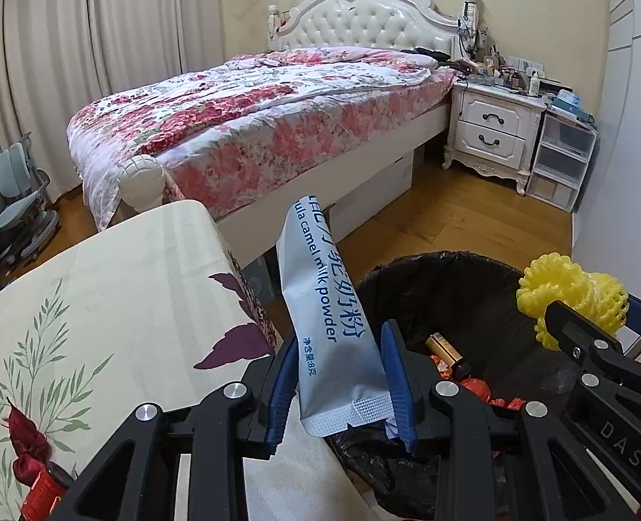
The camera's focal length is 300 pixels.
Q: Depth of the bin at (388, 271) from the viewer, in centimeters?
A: It's about 31.0 centimeters away.
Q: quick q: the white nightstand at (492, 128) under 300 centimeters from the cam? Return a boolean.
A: True
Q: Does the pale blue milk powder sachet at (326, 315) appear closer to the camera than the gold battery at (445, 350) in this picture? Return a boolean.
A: True
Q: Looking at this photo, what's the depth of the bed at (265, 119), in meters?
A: Roughly 0.661 meters.
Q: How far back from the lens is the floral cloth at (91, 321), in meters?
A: I'd estimate 0.193 meters.
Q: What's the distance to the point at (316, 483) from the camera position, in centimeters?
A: Looks like 11.9 centimeters.
